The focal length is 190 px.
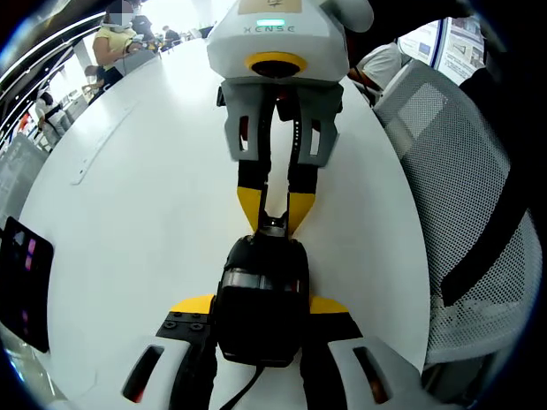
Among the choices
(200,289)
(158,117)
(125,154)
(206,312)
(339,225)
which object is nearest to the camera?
(206,312)

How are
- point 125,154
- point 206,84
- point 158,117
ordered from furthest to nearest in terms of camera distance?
point 206,84 → point 158,117 → point 125,154

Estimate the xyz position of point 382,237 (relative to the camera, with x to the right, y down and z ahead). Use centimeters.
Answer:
(12.3, 3.5, 18.5)

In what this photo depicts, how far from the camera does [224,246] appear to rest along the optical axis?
0.580ft

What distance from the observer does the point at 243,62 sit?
0.073 m

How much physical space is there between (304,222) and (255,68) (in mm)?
152

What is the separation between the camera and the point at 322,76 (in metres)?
0.085

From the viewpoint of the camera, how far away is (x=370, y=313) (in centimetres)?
14.7

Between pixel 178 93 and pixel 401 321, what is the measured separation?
60.3 cm

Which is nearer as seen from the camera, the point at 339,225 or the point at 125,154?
the point at 339,225

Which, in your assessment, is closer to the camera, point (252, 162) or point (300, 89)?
point (300, 89)

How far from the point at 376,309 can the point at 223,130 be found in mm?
311

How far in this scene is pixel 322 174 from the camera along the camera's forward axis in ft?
0.738

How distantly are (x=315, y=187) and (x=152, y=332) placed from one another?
8.22 inches

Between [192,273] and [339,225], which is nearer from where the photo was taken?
[192,273]

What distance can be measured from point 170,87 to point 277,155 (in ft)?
1.451

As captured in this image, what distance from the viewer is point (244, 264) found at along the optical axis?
7.7cm

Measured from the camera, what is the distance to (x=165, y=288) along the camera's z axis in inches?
5.95

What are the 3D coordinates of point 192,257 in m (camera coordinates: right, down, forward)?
(-0.081, 0.052, 0.170)

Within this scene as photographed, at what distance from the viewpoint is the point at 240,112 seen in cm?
13.1

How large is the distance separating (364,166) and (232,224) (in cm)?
18.8

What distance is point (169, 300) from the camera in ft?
0.475

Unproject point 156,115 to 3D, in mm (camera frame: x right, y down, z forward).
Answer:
(-251, -199, 317)
